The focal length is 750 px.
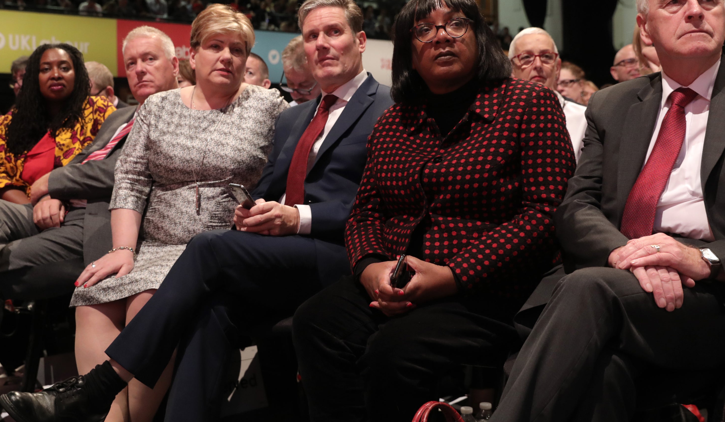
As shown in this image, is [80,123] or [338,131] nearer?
[338,131]

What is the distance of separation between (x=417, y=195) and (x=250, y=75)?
2.62 m

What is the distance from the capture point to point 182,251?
102 inches

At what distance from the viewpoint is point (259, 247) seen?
219 centimetres

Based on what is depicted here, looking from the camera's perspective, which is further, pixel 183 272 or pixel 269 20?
pixel 269 20

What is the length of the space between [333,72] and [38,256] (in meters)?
1.33

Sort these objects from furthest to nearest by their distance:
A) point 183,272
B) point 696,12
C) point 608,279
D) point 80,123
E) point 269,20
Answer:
1. point 269,20
2. point 80,123
3. point 183,272
4. point 696,12
5. point 608,279

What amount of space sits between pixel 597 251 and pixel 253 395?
1.67 meters

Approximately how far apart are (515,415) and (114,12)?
32.9 ft

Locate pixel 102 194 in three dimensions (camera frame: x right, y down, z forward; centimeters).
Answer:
(-103, -7, 298)

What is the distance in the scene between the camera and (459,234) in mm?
1977

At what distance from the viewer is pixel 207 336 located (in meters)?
2.15

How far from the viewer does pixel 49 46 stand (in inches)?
134

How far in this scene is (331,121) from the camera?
8.50 ft

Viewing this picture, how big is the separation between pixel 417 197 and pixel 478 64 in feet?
1.40

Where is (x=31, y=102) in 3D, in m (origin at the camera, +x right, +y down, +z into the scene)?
(-1.48, -0.49, 3.37)

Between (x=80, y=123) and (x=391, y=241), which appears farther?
(x=80, y=123)

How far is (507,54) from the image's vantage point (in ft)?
9.56

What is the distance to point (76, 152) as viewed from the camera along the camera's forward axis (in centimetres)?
323

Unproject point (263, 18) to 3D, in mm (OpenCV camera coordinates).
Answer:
(-1599, -3099, 12174)

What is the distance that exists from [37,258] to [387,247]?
4.93 ft

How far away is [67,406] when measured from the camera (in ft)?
6.96

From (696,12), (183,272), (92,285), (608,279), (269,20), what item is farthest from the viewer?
(269,20)
